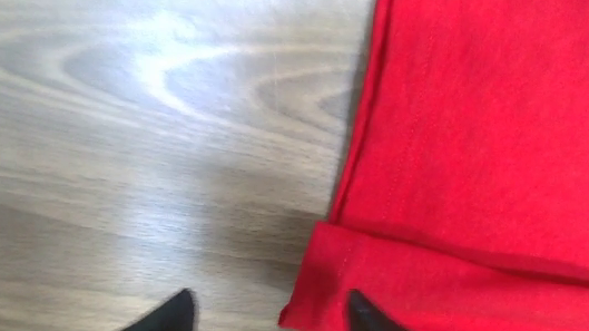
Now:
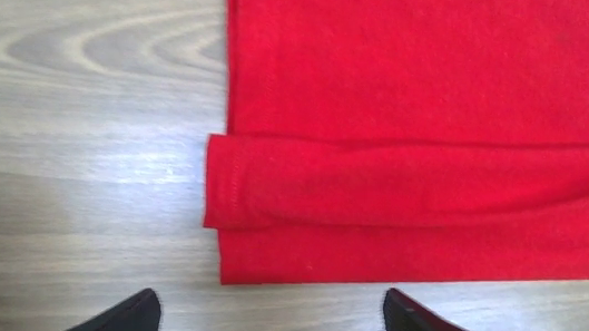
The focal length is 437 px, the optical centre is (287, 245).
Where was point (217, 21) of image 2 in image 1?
[350, 66]
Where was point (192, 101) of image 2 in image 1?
[295, 167]
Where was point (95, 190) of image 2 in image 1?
[161, 253]
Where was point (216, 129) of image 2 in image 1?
[319, 206]
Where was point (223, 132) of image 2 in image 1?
[327, 212]
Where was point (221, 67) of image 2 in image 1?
[341, 128]
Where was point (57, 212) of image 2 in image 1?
[114, 271]
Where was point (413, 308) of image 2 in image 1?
on the gripper
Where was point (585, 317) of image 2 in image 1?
out of view
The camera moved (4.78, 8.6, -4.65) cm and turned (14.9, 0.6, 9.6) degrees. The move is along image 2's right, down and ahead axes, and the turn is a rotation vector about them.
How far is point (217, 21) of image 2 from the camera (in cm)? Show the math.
Same point in image 1: (350, 66)
Lens distortion: small
Without the rotation = (350, 66) rotated by (-14.9, -0.6, -9.6) degrees = (322, 181)
Parallax in y = 181 − 21 = 160 px
Pixels from centre = 181 − 245 = -64 px
Depth = (focal length × move down − pixels from centre × move ahead) ÷ parallax = (437 × 8.6 − (-64) × (-4.65)) ÷ 160 = (3758.2 − 297.6) ÷ 160 = 3460.6 ÷ 160 = 21.6 cm
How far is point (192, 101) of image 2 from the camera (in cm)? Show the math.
Same point in image 1: (295, 167)
Lens distortion: small
Without the rotation = (295, 167) rotated by (-14.9, -0.6, -9.6) degrees = (287, 281)
Parallax in y = 281 − 101 = 180 px
Pixels from centre = 281 − 245 = 36 px
Depth = (focal length × move down − pixels from centre × move ahead) ÷ parallax = (437 × 8.6 − 36 × (-4.65)) ÷ 180 = (3758.2 − (-167.4)) ÷ 180 = 3925.6 ÷ 180 = 21.8 cm
